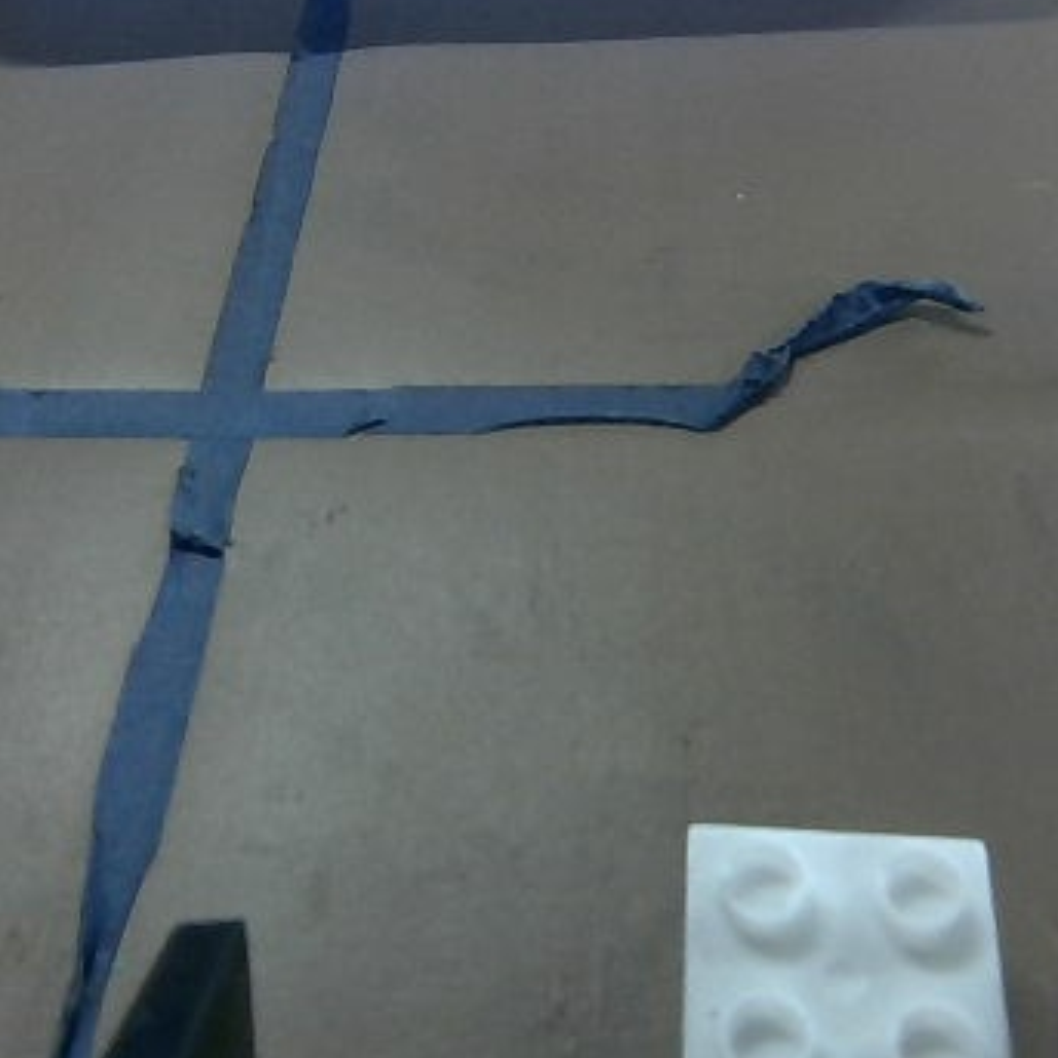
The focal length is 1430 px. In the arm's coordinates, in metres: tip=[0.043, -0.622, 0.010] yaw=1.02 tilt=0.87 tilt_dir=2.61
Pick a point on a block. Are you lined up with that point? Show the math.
Block: at (843, 997)
Going straight down, the gripper lands at: (650, 986)
Error right in the image ≈ 0.018 m
Error up in the image ≈ -0.010 m
Image right, in the arm's axes = (cos(yaw), sin(yaw)) = (cos(1.02), sin(1.02)) = (0.523, 0.852)
Image up, in the arm's axes = (-sin(yaw), cos(yaw)) = (-0.852, 0.523)
Move = error right × image right + error up × image up = 0.018 × (0.523, 0.852) + (-0.010) × (-0.852, 0.523) = (0.018, 0.010) m
Goal = tip + move = (0.043, -0.622) + (0.018, 0.010) = (0.061, -0.612) m
Distance to move = √(0.018² + 0.010²) = 0.021 m
Lined up (within 0.02 m)? 0.021 ≥ 0.02, so no
